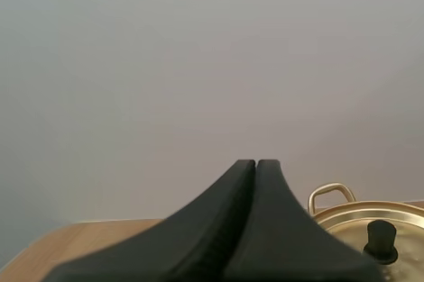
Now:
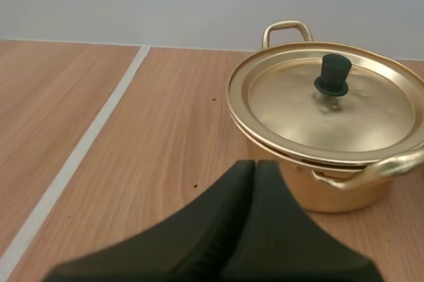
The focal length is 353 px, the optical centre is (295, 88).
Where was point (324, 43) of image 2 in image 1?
[367, 202]
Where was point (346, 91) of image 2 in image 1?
[396, 257]
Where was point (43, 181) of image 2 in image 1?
out of view
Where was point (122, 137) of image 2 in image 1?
out of view
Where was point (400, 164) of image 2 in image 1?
out of view
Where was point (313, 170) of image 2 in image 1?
out of view
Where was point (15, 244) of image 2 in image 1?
out of view
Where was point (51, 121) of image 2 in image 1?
out of view
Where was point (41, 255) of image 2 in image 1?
out of view
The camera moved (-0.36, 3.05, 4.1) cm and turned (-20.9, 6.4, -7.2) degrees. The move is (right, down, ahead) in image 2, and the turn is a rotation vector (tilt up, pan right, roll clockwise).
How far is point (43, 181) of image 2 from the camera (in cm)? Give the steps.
Same point in image 1: out of view, so can't triangulate
Depth ≈ 27.0 cm
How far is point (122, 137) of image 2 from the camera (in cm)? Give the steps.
Same point in image 1: out of view, so can't triangulate
Depth ≈ 32.0 cm
